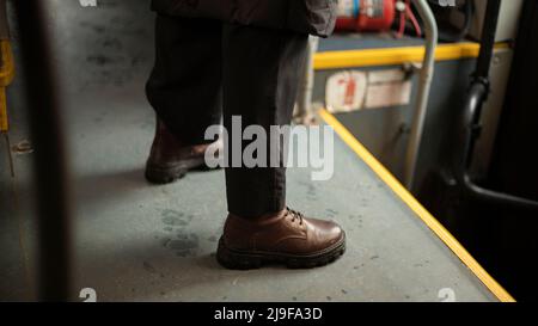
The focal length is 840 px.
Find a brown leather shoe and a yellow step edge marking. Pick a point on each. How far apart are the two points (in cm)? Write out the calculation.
Brown leather shoe: at (280, 241), depth ≈ 190.4 cm
Yellow step edge marking: at (393, 56), depth ≈ 274.3 cm
Gap across the image ≈ 65.3 cm
Depth gap = 274.3 - 190.4 = 83.9 cm
Distance = sqrt(gap across the image^2 + depth gap^2) = sqrt(65.3^2 + 83.9^2) = 106.3 cm
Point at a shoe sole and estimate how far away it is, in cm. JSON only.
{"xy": [276, 258], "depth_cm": 192.6}
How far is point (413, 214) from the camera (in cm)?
213.7
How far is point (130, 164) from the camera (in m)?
2.285
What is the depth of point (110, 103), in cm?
257.2
